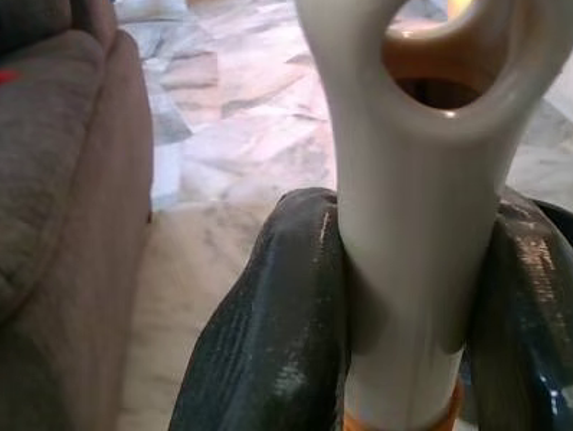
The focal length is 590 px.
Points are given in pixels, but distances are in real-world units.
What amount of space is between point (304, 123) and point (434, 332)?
1715 mm

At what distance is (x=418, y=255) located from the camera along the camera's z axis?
0.070 metres

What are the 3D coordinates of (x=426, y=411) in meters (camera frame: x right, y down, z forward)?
(0.024, 0.033, 0.098)

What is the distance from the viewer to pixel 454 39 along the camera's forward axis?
6.5 cm

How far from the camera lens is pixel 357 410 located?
3.93 inches

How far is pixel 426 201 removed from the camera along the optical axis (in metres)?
0.064

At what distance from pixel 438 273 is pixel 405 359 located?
20mm

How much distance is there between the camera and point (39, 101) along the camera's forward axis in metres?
0.872

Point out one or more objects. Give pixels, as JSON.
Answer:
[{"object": "cream broom handle", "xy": [419, 120]}]

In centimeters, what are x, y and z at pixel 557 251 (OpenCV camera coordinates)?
(3.4, 0.5, 7.0)

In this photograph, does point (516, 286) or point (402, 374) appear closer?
point (516, 286)

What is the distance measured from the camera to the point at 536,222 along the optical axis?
0.244 ft

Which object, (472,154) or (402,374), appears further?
(402,374)

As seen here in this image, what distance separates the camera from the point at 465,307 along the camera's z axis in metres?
0.080

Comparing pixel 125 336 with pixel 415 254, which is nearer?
pixel 415 254

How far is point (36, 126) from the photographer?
846mm

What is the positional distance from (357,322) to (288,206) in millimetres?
22
